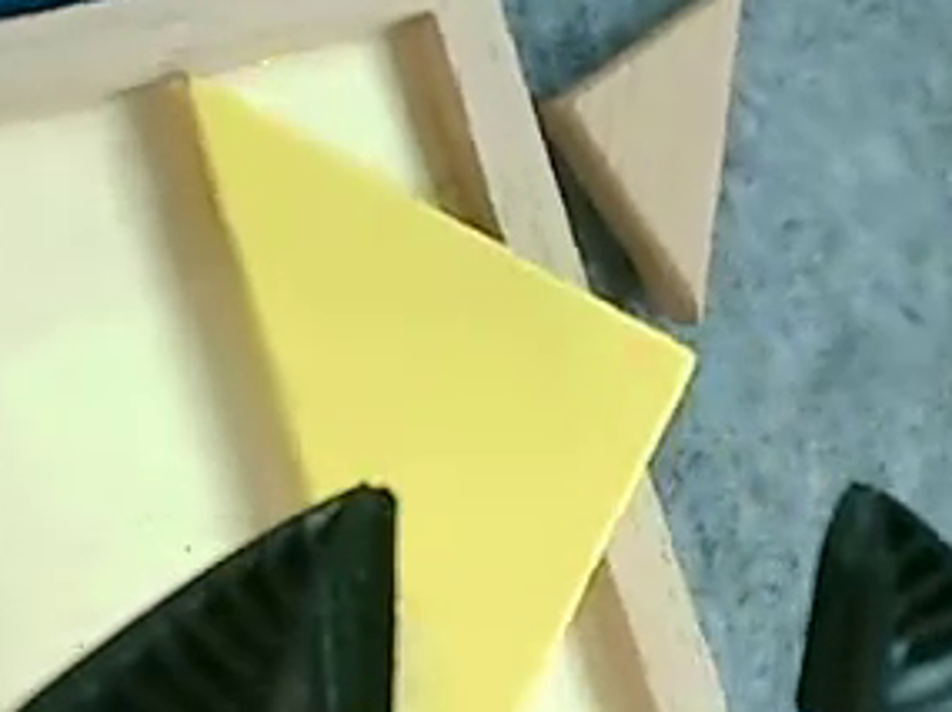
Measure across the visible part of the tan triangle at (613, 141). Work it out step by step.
True size ≈ 2.4 cm
Opposite edges: (545, 133), (724, 155)
Size in pixels = √((724 - 545)² + (155 - 133)²) = 180 px
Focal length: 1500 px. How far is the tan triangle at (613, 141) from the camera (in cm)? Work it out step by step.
Distance = focal length · true size / size in pixels = 1500 · 2.4 / 180 = 20.0 cm
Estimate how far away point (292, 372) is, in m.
0.171
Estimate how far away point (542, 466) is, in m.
0.164
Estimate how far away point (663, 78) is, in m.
0.193
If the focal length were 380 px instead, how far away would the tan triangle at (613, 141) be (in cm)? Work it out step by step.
Distance = focal length · true size / size in pixels = 380 · 2.4 / 180 = 5.1 cm
